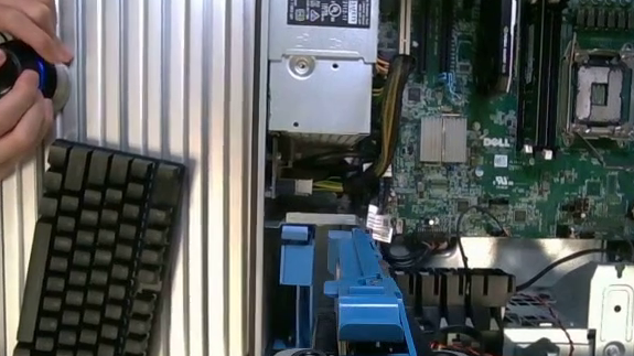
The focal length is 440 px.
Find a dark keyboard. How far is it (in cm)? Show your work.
Position in the image: (103, 255)
Endpoints: (24, 295), (154, 318)
Apparent size = √((154 - 24)² + (318 - 295)²) = 132 px
Real size ≈ 12.1 cm
Depth = focal length × real size / apparent size = 440 × 12.1 / 132 = 40.3 cm
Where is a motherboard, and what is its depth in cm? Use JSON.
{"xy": [544, 115], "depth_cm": 41.3}
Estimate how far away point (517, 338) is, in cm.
35.0
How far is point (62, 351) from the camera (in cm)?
40.2
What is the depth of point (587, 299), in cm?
35.3
